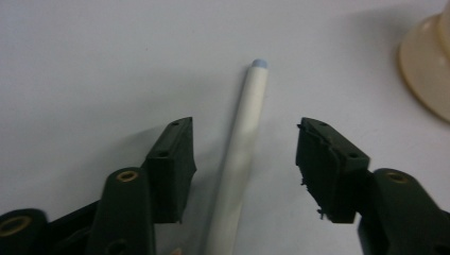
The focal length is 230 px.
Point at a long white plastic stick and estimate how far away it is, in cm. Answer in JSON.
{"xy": [241, 147], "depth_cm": 12.3}
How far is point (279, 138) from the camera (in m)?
0.140
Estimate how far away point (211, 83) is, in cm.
14.3
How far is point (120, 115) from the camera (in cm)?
12.2
